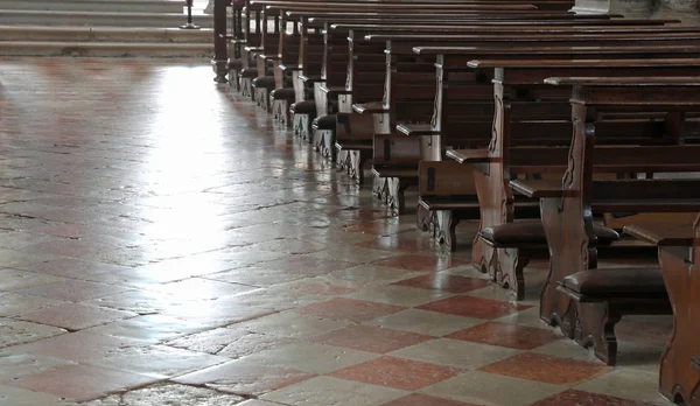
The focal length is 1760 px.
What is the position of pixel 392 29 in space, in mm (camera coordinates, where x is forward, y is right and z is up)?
(10241, 248, 1010)

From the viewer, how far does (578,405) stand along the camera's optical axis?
4.99 m

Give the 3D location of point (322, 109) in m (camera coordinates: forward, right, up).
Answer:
(12.13, -0.19, 0.65)

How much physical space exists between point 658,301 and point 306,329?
4.16 ft

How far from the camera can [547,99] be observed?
30.0ft

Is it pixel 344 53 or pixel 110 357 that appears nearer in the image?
pixel 110 357

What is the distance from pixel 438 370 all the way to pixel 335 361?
0.34m

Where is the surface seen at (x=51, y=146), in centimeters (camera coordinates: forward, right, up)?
(1270, -216, 41)

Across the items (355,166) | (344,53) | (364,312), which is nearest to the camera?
(364,312)

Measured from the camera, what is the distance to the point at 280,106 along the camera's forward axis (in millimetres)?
14996

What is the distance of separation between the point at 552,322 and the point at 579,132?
0.76 metres

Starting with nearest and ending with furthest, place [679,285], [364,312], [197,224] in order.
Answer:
[679,285] < [364,312] < [197,224]

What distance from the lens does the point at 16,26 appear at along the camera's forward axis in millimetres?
25427

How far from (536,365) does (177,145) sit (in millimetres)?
7679

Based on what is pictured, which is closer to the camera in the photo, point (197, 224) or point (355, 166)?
point (197, 224)

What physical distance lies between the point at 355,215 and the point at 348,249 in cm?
117

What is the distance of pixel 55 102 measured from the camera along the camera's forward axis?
16852 mm

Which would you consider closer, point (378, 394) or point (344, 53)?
point (378, 394)

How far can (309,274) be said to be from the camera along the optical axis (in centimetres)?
727

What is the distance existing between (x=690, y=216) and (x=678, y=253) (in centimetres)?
178

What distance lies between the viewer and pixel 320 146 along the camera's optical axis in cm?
1236

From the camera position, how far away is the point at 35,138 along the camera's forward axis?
13290 mm

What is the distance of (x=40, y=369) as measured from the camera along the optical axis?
5.39 metres
